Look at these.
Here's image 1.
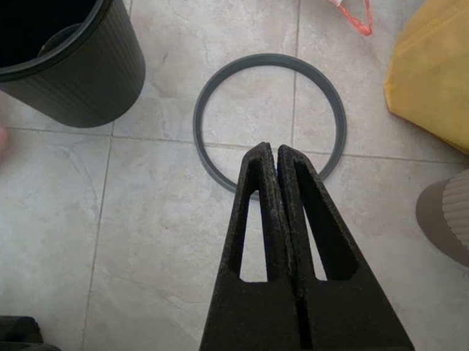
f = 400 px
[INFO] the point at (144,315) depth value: 63.0 cm
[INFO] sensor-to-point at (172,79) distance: 69.4 cm
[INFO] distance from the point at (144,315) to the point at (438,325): 46.7 cm
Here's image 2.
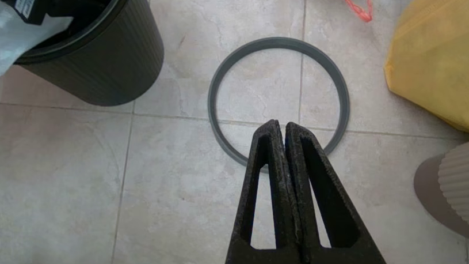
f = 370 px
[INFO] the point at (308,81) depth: 68.4 cm
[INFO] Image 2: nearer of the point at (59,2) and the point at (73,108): the point at (59,2)
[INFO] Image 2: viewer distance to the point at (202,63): 70.1 cm
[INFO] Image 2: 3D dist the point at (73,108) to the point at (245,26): 35.6 cm
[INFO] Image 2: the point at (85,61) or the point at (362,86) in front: the point at (85,61)
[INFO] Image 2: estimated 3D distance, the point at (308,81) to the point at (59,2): 43.0 cm
